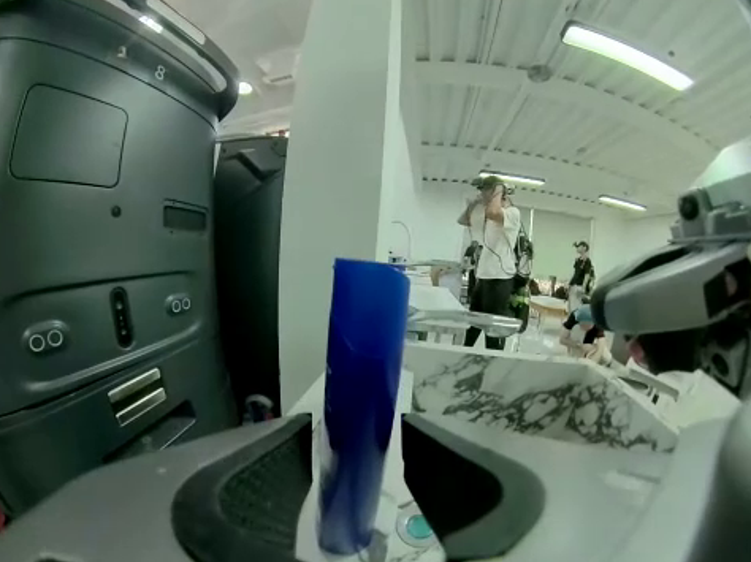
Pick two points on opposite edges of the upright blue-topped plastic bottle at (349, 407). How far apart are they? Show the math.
Actual size ~ 3.1 cm
Endpoints: (323, 406), (394, 411)
Size in pixels = sqrt((394 - 323)**2 + (411 - 406)**2) = 71 px
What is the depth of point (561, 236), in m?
3.68
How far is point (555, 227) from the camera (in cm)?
369.2
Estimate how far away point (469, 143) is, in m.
3.21
